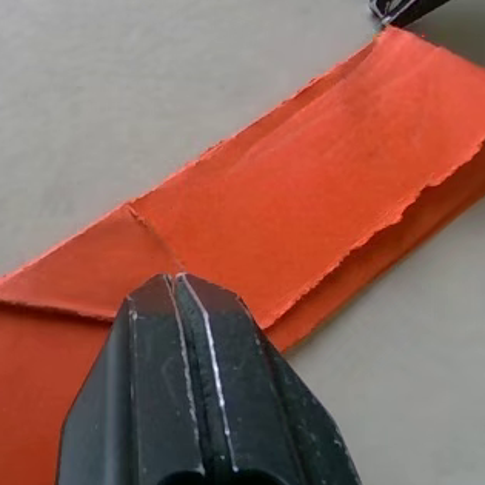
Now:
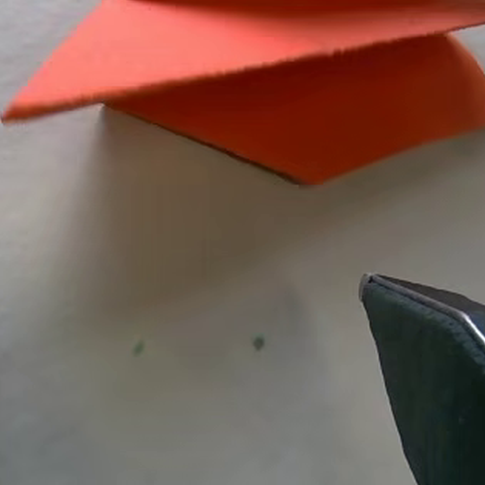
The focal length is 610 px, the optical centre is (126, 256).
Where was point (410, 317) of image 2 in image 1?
on the gripper
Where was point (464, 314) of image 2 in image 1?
on the gripper
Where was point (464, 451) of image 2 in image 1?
on the gripper
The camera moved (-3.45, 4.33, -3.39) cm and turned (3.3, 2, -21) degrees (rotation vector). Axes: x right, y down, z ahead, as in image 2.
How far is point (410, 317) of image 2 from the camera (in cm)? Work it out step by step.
Match in image 1: it moves with the camera, so can't triangulate
Depth by eye: about 8.8 cm
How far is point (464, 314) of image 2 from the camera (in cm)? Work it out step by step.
Match in image 1: it moves with the camera, so can't triangulate
Depth by eye: about 7.7 cm
